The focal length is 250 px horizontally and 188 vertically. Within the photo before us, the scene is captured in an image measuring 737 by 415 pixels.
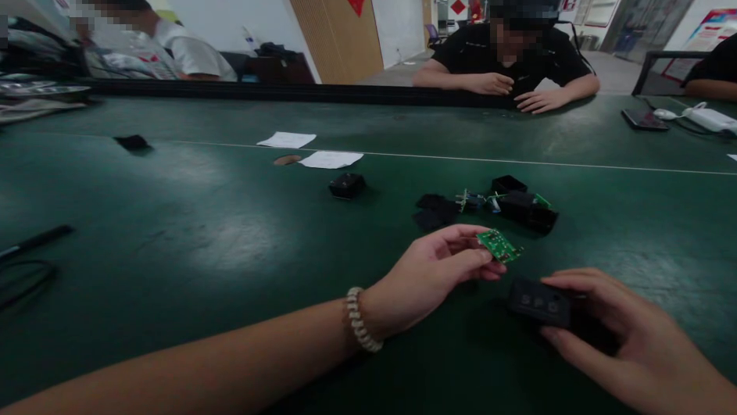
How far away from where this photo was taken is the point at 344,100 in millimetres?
785

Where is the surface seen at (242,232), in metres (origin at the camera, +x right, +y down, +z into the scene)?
(-0.157, 0.039, 0.416)

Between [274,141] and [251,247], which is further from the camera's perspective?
[274,141]

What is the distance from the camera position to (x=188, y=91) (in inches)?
39.60

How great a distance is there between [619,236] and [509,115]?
50.7cm

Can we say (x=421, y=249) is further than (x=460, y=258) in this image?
Yes

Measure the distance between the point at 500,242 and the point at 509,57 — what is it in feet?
3.100

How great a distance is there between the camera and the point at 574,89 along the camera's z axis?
54.3 centimetres

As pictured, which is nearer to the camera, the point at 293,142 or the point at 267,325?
the point at 267,325

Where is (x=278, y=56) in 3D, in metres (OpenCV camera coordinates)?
(-0.754, -1.713, 2.232)

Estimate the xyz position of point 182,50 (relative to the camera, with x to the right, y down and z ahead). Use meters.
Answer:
(-0.845, -0.988, 1.359)

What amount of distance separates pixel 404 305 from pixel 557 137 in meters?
0.548

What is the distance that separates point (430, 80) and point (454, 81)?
9.3cm

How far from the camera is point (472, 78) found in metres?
0.631

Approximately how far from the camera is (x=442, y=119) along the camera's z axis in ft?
2.018

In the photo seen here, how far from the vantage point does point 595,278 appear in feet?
0.587

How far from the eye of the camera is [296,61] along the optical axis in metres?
2.289

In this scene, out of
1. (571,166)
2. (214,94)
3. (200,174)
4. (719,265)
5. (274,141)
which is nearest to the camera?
(719,265)

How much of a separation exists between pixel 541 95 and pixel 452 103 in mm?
258

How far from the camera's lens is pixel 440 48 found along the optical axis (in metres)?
0.785

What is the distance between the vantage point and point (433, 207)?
0.368 meters

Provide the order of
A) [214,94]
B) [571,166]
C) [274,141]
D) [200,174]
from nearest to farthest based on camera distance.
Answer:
[571,166], [200,174], [274,141], [214,94]

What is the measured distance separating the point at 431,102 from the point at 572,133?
0.419m
